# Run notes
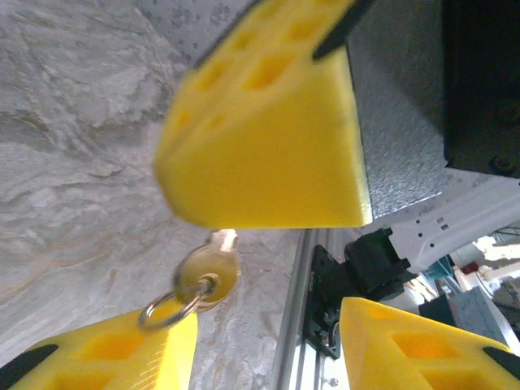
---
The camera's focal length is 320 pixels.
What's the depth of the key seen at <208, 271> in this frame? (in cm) 7.1 cm.
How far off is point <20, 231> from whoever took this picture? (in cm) 24.5 cm.
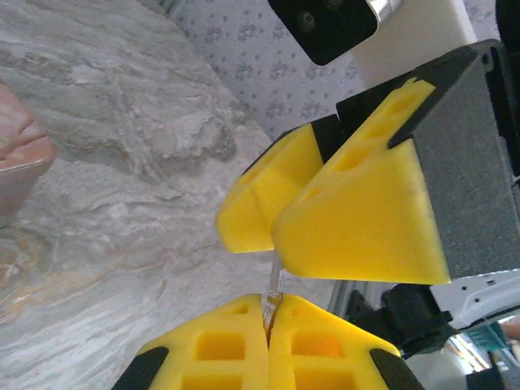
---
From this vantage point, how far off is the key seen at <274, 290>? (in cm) 8.6 cm.
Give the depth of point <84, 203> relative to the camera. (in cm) 30.4 cm.
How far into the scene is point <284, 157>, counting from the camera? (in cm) 13.3 cm.
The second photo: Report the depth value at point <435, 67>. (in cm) 9.5 cm.
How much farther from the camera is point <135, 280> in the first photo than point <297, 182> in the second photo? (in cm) 15.7 cm.
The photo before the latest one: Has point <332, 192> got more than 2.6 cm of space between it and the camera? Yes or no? Yes.
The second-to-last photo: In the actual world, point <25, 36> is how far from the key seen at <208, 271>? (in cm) 44.0 cm.
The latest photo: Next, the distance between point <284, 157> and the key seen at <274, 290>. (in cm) 6.3 cm.
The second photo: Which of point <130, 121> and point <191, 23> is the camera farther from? Point <191, 23>.
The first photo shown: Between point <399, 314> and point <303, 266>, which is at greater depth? Point <303, 266>.
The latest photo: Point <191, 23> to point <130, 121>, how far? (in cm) 46.9 cm.
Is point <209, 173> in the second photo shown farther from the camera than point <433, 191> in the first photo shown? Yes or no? Yes.
